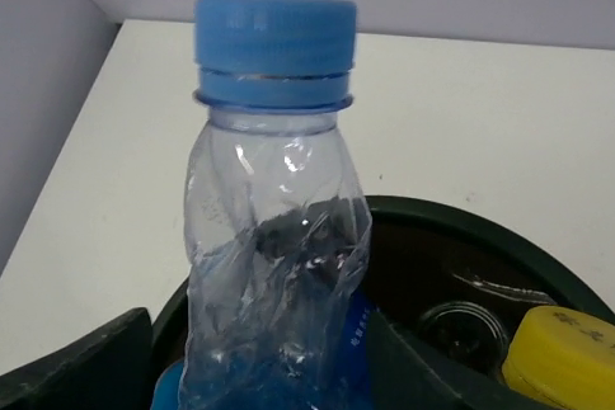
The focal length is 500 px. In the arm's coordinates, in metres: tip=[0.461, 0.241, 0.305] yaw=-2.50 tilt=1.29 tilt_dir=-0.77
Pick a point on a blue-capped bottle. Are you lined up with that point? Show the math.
Blue-capped bottle: at (271, 312)
Spot straight below the gripper: (256, 321)
Offset right in the image ≈ 0.012 m
Offset up in the image ≈ -0.001 m
Image right, in the arm's axes = (cos(yaw), sin(yaw)) = (cos(-2.50), sin(-2.50)) = (-0.801, -0.598)
Image up, in the arm's axes = (-sin(yaw), cos(yaw)) = (0.598, -0.801)
Move = offset right · image right + offset up · image up = 0.012 · (-0.801, -0.598) + (-0.001) · (0.598, -0.801) = (-0.010, -0.006) m
New position = tip + move = (0.461, 0.241) + (-0.010, -0.006) = (0.451, 0.235) m
Distance to move = √((-0.010)² + (-0.006)²) = 0.012 m
Lined up (within 0.02 m)? 0.012 < 0.02, so yes
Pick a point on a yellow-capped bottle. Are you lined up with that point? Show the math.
Yellow-capped bottle: at (582, 363)
Spot straight below the gripper: (256, 321)
Offset right in the image ≈ 0.082 m
Offset up in the image ≈ -0.017 m
Image right, in the arm's axes = (cos(yaw), sin(yaw)) = (cos(-2.50), sin(-2.50)) = (-0.801, -0.598)
Image up, in the arm's axes = (-sin(yaw), cos(yaw)) = (0.598, -0.801)
Move = offset right · image right + offset up · image up = 0.082 · (-0.801, -0.598) + (-0.017) · (0.598, -0.801) = (-0.076, -0.035) m
New position = tip + move = (0.461, 0.241) + (-0.076, -0.035) = (0.385, 0.206) m
Distance to move = √((-0.076)² + (-0.035)²) = 0.084 m
Lined up (within 0.02 m)? 0.084 ≥ 0.02, so no
